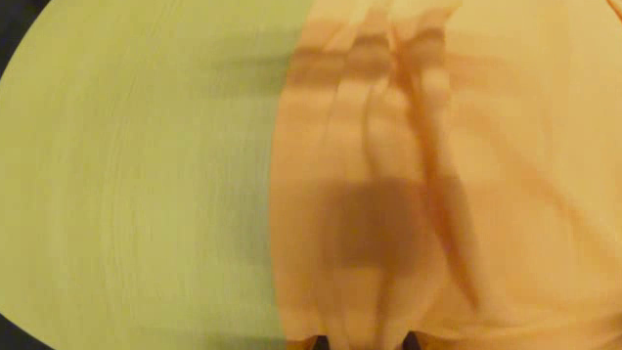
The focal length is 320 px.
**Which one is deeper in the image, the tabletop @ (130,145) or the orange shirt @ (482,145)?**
the tabletop

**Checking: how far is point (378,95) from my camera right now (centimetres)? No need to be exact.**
about 14 cm

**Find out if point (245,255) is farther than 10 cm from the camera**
yes

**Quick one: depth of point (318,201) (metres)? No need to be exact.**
about 0.14 m

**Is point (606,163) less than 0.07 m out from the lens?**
no

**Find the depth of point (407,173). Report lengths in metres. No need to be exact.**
about 0.13 m

